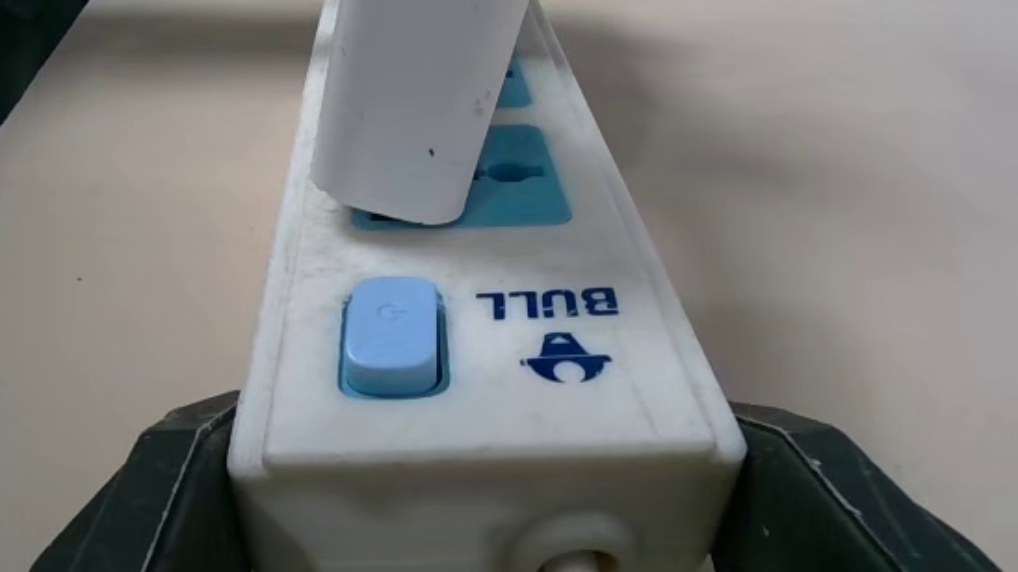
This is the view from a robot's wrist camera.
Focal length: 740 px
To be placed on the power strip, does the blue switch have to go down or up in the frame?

Down.

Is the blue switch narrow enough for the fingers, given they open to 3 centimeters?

Yep.

